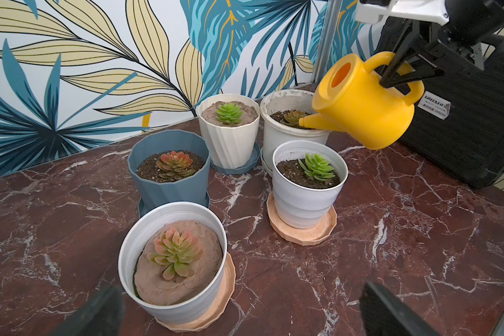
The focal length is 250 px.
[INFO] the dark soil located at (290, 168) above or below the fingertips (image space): Above
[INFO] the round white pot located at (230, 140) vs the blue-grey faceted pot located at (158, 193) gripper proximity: The blue-grey faceted pot
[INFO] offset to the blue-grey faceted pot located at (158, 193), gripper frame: 5.1 inches left / 5.6 inches down / 10.2 inches forward
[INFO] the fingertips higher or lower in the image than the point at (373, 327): Higher
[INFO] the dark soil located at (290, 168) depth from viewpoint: 18.7 inches
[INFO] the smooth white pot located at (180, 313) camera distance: 11.2 inches
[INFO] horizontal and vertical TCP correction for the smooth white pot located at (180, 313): 2.7 inches left / 7.6 inches down
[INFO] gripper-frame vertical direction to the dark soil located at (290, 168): Down
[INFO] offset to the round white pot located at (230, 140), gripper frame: 0.9 inches left / 5.0 inches down / 16.0 inches forward
